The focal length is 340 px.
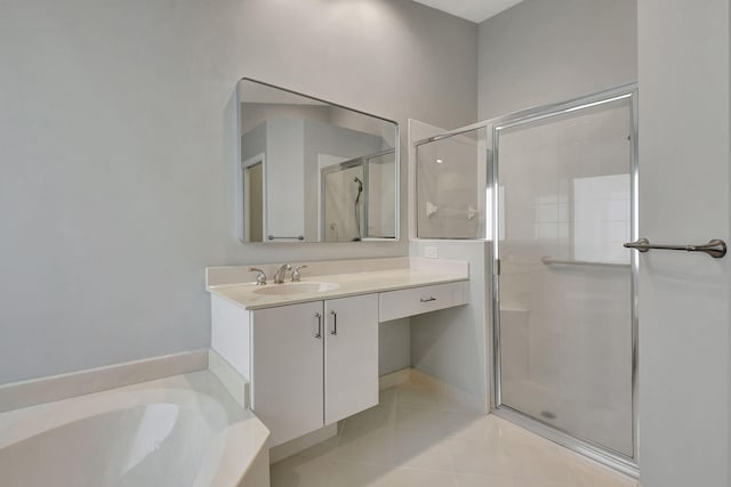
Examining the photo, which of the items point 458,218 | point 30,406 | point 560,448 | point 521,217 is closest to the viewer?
point 30,406

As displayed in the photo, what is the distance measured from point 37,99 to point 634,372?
2.90 meters

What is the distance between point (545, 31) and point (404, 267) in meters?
2.07

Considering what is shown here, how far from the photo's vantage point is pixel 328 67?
215cm

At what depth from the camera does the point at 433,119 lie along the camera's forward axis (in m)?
2.71

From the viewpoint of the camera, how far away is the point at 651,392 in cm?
112

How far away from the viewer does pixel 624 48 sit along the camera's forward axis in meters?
2.14

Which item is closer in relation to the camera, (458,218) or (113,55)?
(113,55)

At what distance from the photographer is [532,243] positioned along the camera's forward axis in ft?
6.68

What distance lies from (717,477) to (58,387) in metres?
2.30

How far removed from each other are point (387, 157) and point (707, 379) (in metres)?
1.95

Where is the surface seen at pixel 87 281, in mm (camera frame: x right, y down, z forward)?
(-1206, 163, 1462)

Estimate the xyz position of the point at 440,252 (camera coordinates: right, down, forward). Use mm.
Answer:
(515, 63, 2322)

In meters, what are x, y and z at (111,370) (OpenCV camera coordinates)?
(-1.13, 0.56, 1.50)

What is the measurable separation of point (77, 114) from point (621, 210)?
254 cm

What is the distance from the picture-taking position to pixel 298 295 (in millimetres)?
1472

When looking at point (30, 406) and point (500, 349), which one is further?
point (500, 349)

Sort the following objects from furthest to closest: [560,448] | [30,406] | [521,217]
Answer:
[521,217] → [560,448] → [30,406]

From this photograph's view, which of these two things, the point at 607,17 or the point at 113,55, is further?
the point at 607,17

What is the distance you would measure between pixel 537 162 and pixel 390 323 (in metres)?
1.44

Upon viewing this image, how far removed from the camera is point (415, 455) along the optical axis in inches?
67.1

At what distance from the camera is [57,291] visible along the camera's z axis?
1.41 metres

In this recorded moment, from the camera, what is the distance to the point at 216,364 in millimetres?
1635
